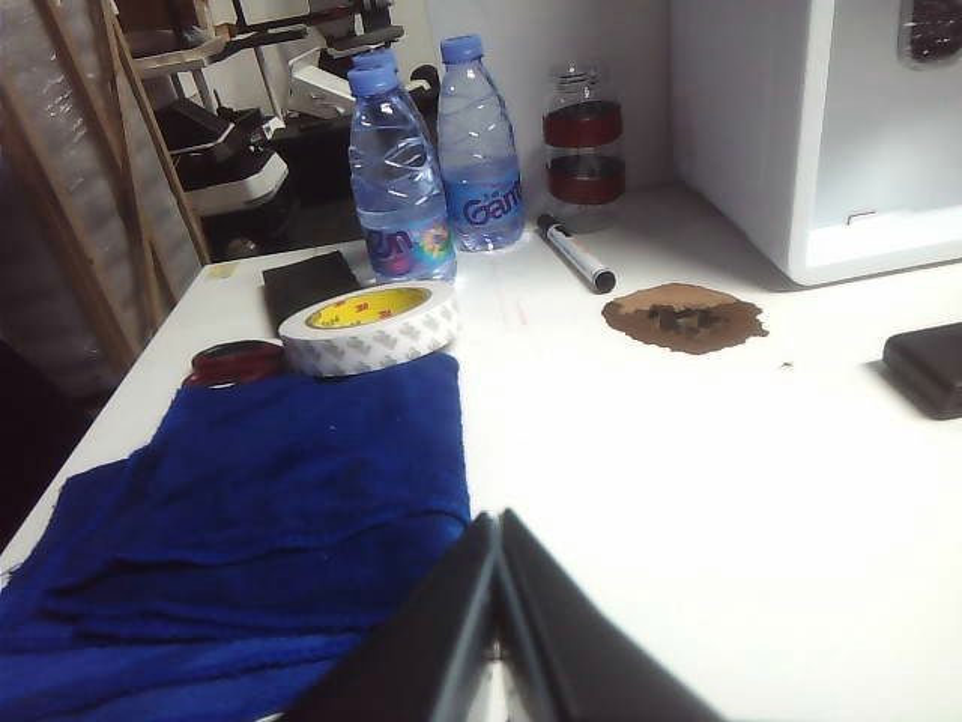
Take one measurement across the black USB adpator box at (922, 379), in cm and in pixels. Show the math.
Actual span ~ 4.2 cm
Endpoints: (922, 330), (922, 408)
Apparent span = 408 - 330 = 78 px
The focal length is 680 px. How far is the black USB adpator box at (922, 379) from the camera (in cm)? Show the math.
Distance from the camera = focal length * actual span / apparent span = 680 * 4.2 / 78 = 36.6 cm
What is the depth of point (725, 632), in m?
0.261
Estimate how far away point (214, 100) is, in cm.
300.7
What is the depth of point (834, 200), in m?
0.460
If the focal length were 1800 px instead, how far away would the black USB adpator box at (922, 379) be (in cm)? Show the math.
Distance from the camera = focal length * actual span / apparent span = 1800 * 4.2 / 78 = 96.9 cm
